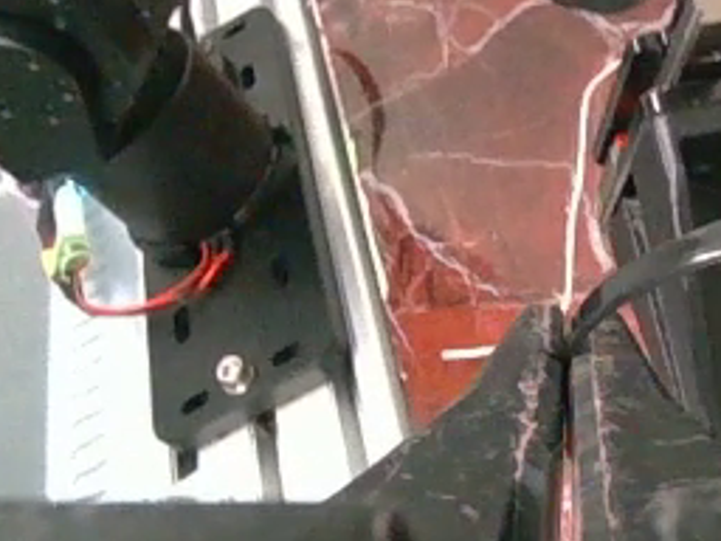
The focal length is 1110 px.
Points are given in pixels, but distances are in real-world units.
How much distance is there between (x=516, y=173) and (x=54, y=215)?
187mm

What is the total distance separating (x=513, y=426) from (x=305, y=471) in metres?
0.254

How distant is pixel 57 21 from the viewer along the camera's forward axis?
1.029 feet

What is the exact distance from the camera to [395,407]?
1.125ft

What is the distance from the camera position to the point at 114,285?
1.391 ft

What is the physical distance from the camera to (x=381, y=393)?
349 mm

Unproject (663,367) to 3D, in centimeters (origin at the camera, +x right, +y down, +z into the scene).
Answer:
(5.5, 1.8, 19.6)

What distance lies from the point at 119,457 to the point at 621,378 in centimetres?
30.2

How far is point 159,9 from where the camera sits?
1.153 ft

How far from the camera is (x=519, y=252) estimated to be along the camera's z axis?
350 millimetres

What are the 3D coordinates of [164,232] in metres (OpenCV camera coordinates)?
(-0.065, -0.014, 0.396)

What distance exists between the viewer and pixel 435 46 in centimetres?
42.6

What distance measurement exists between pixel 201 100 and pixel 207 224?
4.4 centimetres

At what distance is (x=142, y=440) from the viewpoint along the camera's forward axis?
0.388m

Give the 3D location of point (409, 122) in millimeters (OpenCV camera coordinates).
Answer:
(19, -55, 410)

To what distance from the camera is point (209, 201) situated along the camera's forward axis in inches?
15.45
